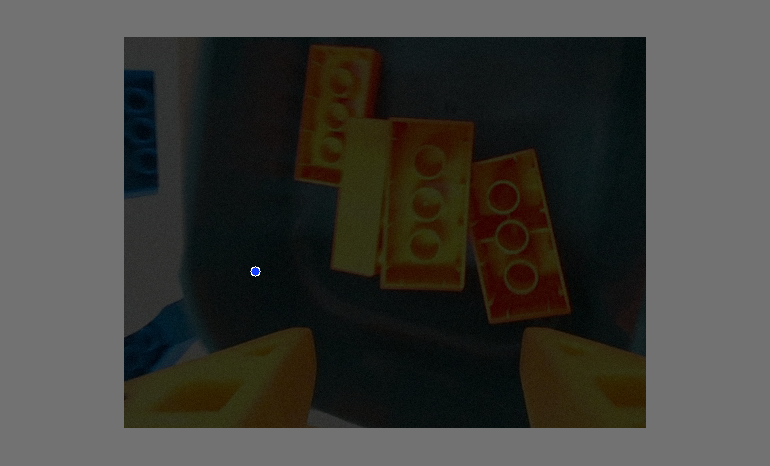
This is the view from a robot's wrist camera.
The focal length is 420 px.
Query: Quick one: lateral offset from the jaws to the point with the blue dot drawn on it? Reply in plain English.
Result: Estimate: 7.2 cm to the left.
